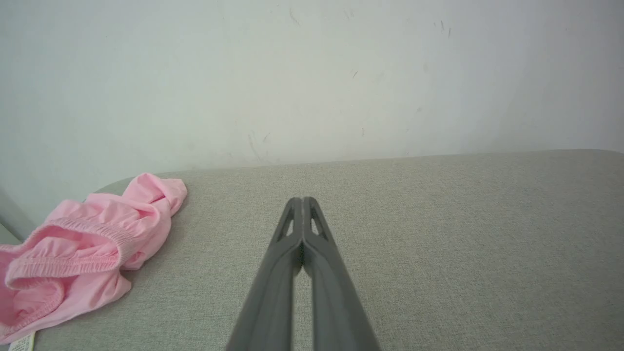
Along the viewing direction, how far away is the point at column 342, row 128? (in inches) 22.3 inches.
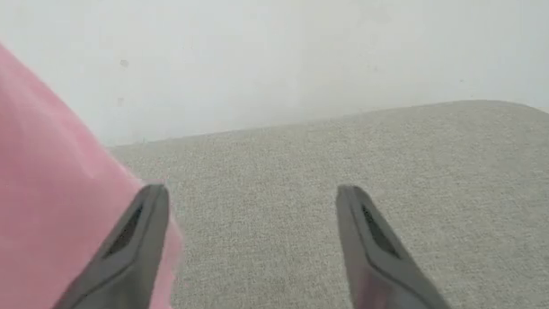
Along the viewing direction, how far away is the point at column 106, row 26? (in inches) 21.2 inches.
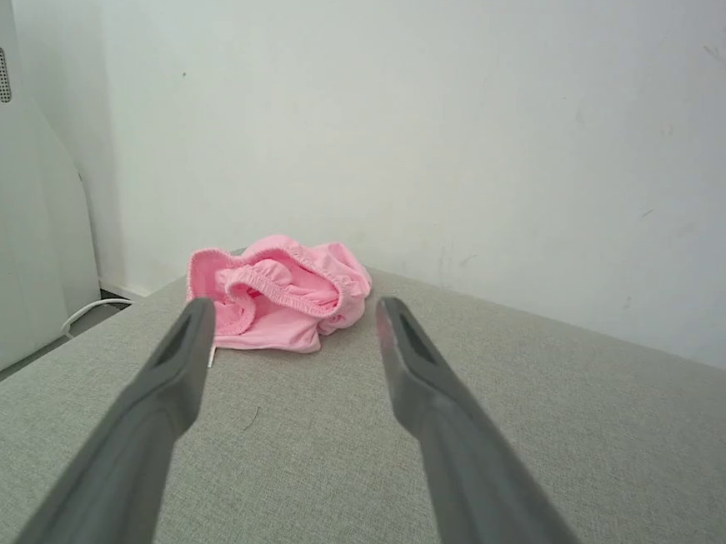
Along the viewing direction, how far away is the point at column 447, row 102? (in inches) 24.6 inches.
